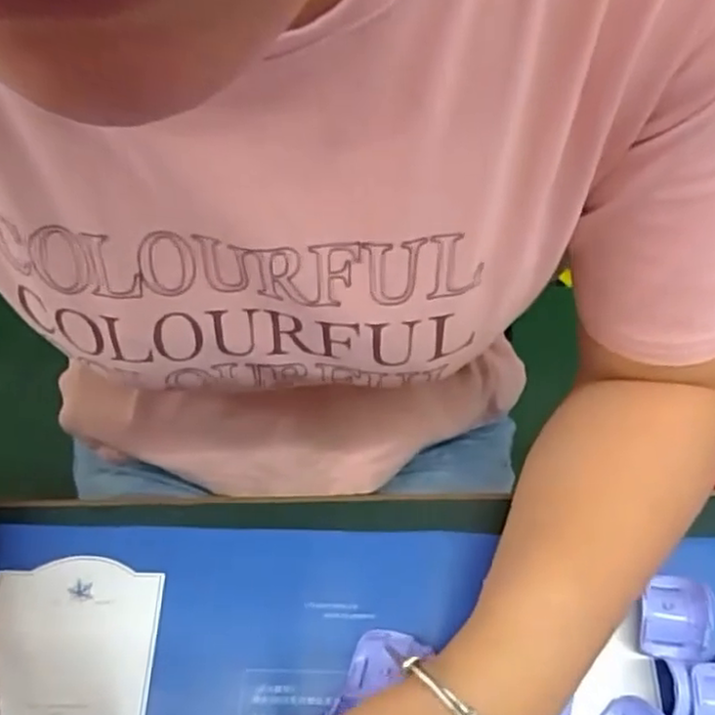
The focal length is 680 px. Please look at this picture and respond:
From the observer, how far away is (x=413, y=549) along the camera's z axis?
0.333 m

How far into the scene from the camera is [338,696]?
0.287 metres

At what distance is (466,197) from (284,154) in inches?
2.47

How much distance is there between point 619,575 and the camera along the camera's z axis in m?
0.258

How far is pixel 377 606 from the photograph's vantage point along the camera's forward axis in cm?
31.7

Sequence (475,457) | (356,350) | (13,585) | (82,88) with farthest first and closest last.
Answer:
(475,457) > (13,585) > (356,350) > (82,88)

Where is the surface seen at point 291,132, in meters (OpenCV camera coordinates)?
(-0.021, -0.072, 0.225)

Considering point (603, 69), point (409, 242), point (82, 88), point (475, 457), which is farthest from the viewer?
point (475, 457)

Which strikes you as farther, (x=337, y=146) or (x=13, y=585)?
(x=13, y=585)

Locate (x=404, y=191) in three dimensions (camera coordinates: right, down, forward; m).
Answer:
(0.016, -0.056, 0.234)

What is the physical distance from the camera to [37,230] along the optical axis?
9.45 inches

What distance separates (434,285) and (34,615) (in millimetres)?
235

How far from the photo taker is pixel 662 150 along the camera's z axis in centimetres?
23.1

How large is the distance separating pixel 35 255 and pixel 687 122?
22.5cm

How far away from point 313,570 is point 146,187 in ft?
0.634

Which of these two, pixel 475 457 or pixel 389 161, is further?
pixel 475 457

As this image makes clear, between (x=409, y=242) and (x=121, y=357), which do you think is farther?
(x=121, y=357)

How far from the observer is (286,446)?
41.4 centimetres

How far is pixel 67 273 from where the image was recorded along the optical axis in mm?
251

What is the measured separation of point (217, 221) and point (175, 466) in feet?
0.780

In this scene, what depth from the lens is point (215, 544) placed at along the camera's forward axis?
1.083ft

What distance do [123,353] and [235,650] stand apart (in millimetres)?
144

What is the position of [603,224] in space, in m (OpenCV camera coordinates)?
(0.095, -0.051, 0.263)
